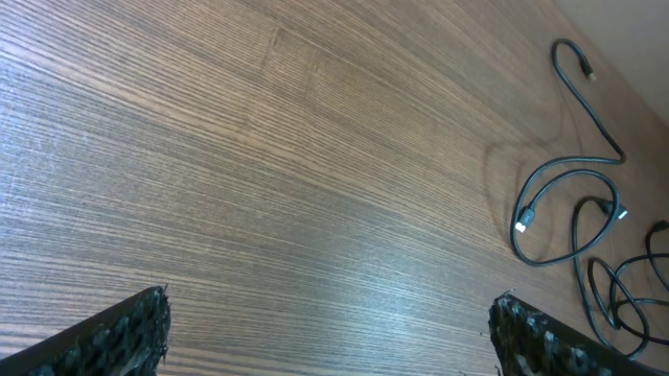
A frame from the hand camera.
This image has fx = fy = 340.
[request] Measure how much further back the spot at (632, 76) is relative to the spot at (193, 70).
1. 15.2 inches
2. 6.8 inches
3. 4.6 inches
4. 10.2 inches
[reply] 1.
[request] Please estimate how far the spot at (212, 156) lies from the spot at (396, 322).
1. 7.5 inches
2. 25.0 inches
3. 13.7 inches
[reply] 1.
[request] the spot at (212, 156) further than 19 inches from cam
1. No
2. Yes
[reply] 1.
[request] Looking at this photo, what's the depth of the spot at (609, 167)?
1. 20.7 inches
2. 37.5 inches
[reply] 1.
